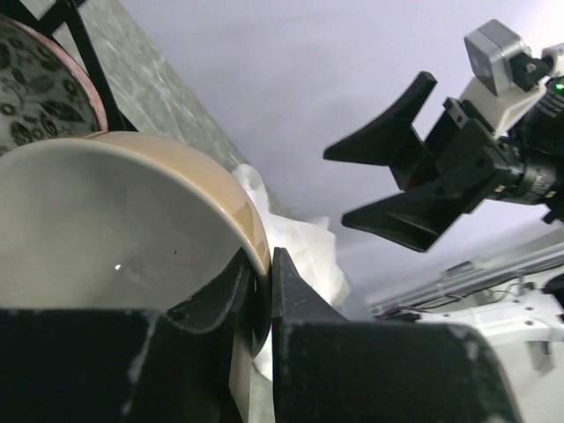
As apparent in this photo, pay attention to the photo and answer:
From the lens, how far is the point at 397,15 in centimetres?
51.8

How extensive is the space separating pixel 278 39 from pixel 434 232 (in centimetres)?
40.9

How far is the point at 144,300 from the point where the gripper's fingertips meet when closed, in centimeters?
7.2

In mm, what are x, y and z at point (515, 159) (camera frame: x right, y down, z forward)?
(205, -47, 297)

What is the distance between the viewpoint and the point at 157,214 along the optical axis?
168mm

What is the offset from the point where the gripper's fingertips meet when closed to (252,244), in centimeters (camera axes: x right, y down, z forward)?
(-0.3, -0.8, -3.5)

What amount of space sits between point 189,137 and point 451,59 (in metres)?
0.44

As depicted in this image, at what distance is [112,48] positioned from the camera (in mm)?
431

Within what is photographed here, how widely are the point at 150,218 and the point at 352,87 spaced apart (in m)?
0.51

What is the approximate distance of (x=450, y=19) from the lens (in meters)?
0.52

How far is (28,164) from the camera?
11.7cm

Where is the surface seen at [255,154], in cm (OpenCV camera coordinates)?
(-4.9, -11.3, 66.2)

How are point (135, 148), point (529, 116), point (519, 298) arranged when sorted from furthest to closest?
point (519, 298), point (529, 116), point (135, 148)

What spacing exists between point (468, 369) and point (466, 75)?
65.9 centimetres

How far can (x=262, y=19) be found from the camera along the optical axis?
1.719 ft

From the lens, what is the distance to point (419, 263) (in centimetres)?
86.6

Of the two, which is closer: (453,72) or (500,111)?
(500,111)

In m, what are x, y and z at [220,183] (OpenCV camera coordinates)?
(-0.021, -0.011, 0.123)

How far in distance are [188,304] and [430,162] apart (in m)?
0.29

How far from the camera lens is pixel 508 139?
30.5 centimetres

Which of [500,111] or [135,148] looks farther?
[500,111]

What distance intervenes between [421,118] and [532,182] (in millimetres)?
344

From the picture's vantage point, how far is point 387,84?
581mm

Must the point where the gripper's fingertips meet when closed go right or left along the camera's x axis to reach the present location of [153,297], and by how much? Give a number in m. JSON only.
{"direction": "left", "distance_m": 0.058}

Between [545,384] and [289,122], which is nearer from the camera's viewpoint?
[289,122]

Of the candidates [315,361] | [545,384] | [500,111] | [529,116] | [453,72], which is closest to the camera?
[315,361]

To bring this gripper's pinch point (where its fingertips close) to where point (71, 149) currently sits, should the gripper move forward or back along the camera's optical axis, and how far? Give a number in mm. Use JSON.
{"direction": "back", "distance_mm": 43}
